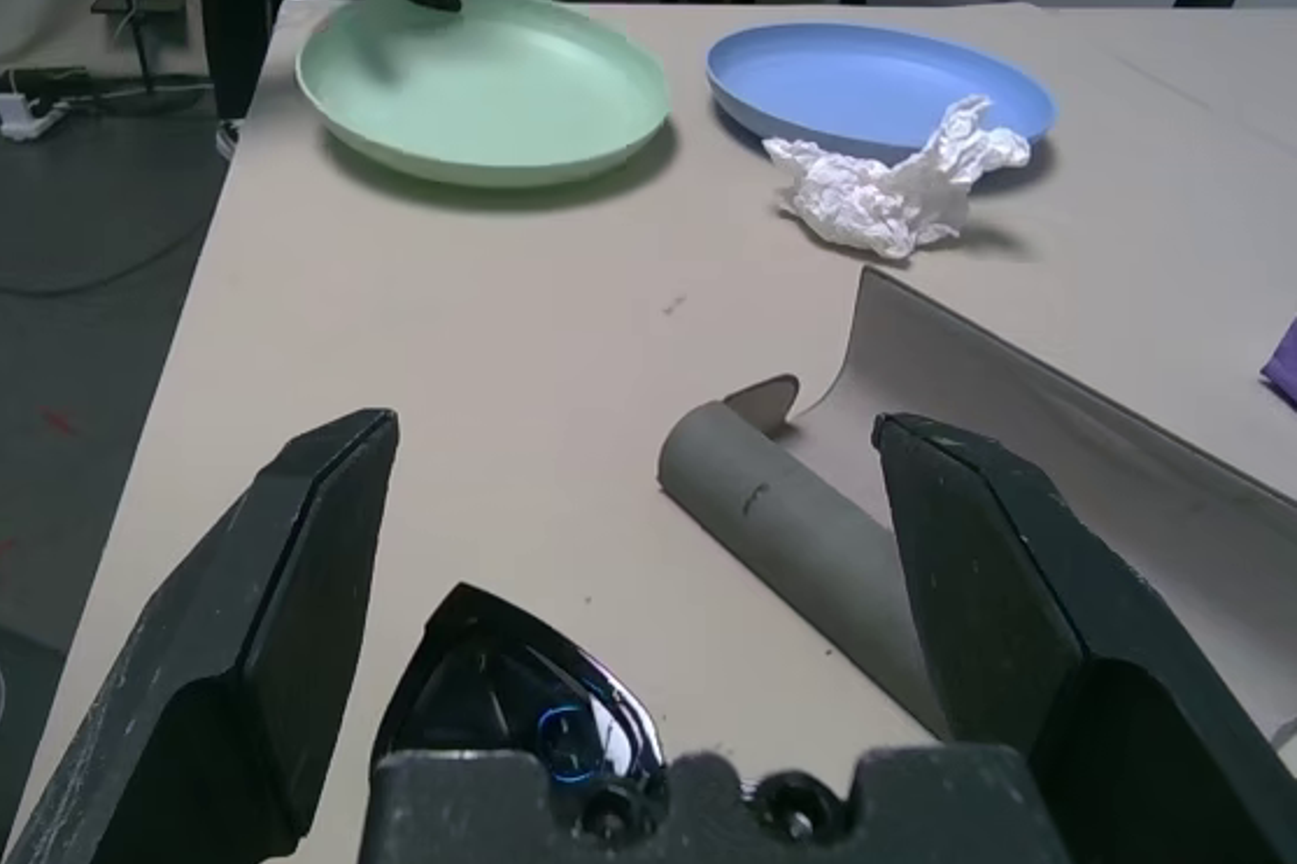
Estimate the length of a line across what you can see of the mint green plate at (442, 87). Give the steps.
Physical span ≈ 18.9 cm
Edge pixels: (301, 87), (667, 87)
Apparent span = 667 − 301 = 366 px
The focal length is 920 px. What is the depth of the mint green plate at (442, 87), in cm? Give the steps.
Depth = focal length × physical span / apparent span = 920 × 18.9 / 366 = 47.5 cm
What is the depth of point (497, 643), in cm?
20.4
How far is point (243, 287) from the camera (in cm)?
34.3
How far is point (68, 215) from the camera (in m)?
1.671
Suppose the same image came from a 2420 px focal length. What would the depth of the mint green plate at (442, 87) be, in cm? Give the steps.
Depth = focal length × physical span / apparent span = 2420 × 18.9 / 366 = 125.0 cm
